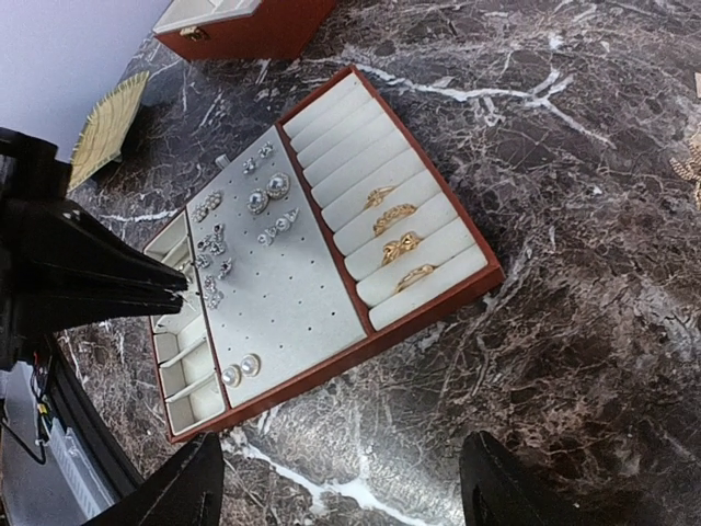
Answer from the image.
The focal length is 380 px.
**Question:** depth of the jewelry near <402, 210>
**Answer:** Estimated at 6.4 inches.

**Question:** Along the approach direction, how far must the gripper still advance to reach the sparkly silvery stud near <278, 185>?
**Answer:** The sparkly silvery stud near <278, 185>: 5.5 inches.

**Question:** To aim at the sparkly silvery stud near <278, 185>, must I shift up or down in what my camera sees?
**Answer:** In the picture, up.

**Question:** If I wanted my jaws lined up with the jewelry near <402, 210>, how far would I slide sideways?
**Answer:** It's 1.0 inches to the right.

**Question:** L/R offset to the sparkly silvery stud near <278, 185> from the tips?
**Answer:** About 1.4 inches to the left.

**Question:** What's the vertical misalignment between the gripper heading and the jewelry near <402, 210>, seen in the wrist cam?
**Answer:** Should be 1.5 inches up.

